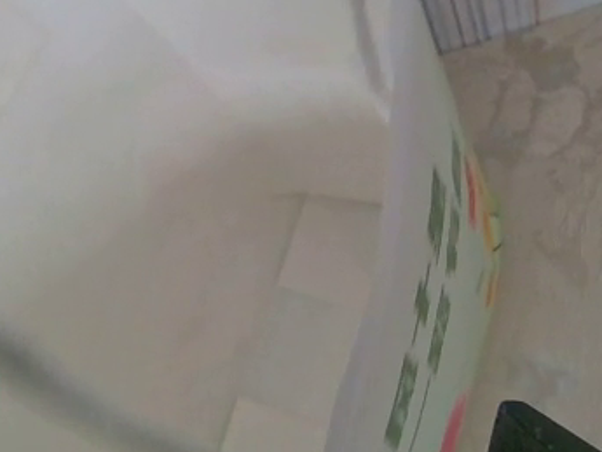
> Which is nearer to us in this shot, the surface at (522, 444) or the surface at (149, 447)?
surface at (522, 444)
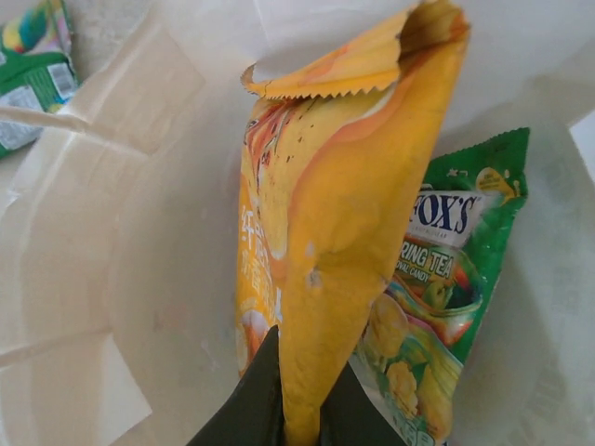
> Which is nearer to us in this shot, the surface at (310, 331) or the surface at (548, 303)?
surface at (310, 331)
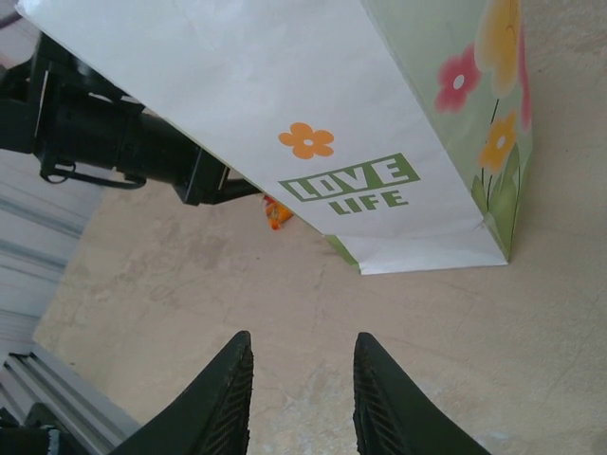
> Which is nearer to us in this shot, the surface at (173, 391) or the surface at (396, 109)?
surface at (396, 109)
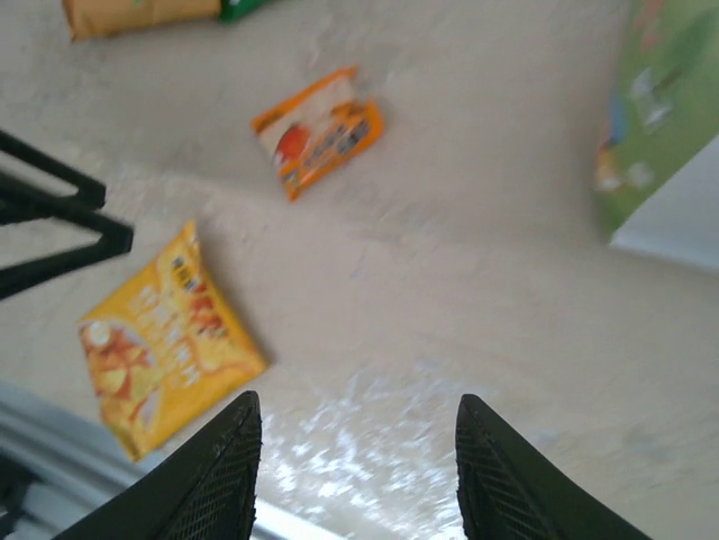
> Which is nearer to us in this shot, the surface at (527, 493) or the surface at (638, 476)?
surface at (527, 493)
